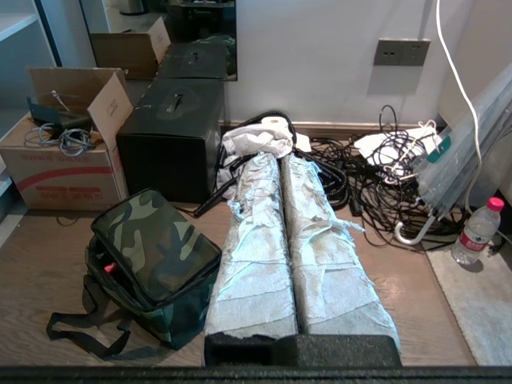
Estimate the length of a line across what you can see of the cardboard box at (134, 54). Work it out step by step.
True span ≈ 16.1 cm
Endpoints: (128, 31), (140, 78)
Span in the image = √((140 − 128)² + (78 − 31)²) = 49 px
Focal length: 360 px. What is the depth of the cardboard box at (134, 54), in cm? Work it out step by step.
Distance = focal length × true span / span in the image = 360 × 16.1 / 49 = 118.3 cm
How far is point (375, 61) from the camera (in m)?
1.164
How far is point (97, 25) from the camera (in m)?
1.104
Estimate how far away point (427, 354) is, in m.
0.736
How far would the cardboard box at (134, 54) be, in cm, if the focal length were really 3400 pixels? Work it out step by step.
Distance = focal length × true span / span in the image = 3400 × 16.1 / 49 = 1117.1 cm
